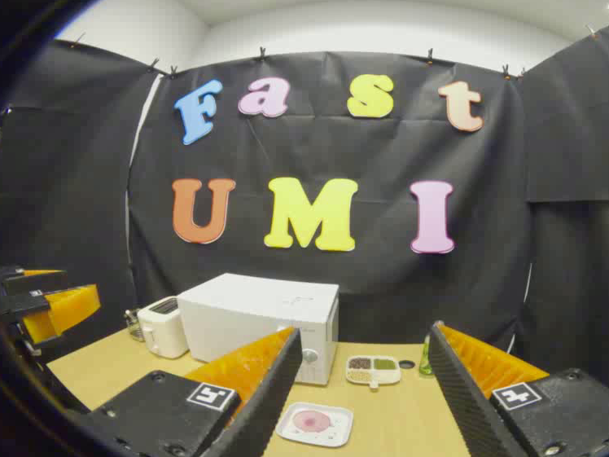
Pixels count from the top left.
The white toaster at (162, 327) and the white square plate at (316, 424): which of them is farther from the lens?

The white toaster.

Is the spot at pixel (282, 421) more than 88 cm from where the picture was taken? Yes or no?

No.

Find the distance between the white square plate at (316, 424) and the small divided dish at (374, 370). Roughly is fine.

29 cm.

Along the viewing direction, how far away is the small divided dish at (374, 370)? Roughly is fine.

65 cm.

